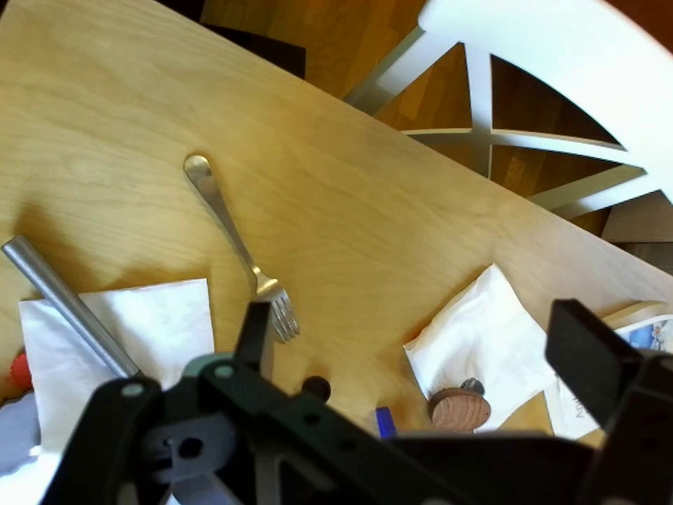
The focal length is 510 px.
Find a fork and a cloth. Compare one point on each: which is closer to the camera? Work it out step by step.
Fork: pixel (196, 165), depth ~ 48.7 cm
Cloth: pixel (483, 341), depth ~ 60.9 cm
Compare the depths: 48.7 < 60.9
Closer: fork
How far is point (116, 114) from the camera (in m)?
0.47
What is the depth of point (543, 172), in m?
1.50
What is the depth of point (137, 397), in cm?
10.4
